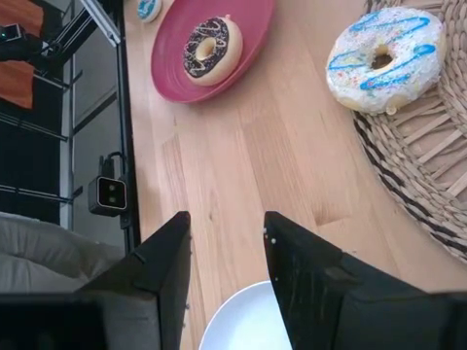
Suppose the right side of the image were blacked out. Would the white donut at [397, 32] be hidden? Yes
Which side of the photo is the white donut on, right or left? Right
